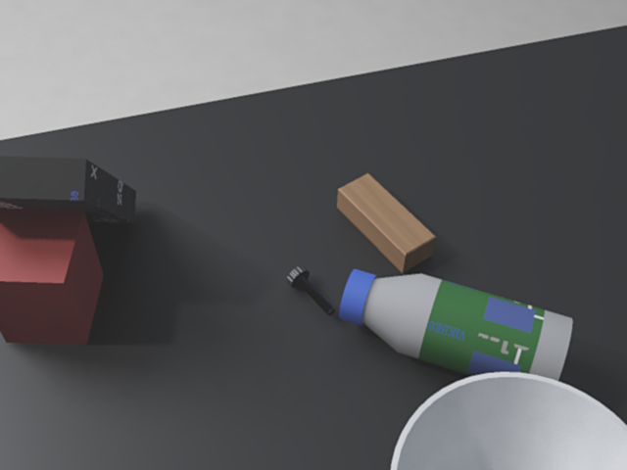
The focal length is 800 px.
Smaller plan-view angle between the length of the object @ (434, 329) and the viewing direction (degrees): 71°
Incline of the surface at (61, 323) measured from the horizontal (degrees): 90°
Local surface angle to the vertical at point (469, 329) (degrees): 57°
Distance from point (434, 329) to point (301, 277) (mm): 96 mm
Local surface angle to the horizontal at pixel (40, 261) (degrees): 0°
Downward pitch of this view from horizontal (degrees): 50°
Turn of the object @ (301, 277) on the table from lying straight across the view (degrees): 52°
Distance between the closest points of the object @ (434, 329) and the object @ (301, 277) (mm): 6 mm
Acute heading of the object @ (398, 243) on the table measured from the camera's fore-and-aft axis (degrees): 37°
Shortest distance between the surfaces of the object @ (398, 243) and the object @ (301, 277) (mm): 51 mm
